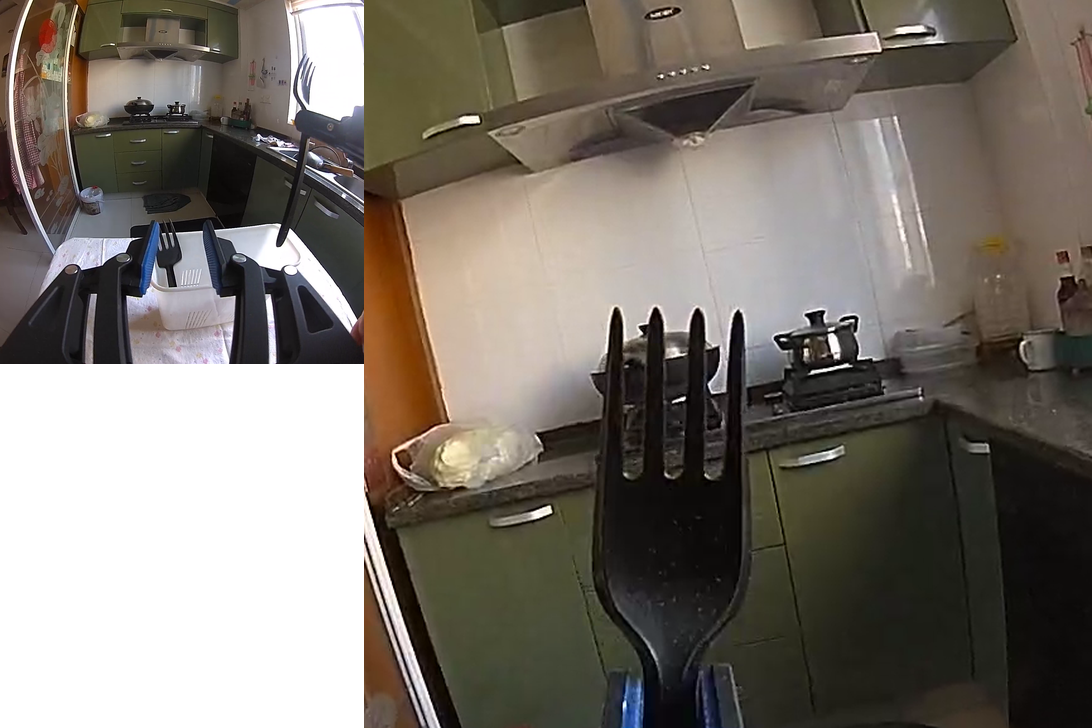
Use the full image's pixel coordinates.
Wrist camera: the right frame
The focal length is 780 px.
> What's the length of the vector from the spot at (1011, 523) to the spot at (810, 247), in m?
1.114 m
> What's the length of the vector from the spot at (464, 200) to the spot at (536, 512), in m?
1.025 m
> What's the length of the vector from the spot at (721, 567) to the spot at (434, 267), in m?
2.242 m
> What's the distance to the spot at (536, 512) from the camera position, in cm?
165.0 cm
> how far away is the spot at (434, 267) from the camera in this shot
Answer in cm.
216.7 cm
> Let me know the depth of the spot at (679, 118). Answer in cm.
191.4 cm
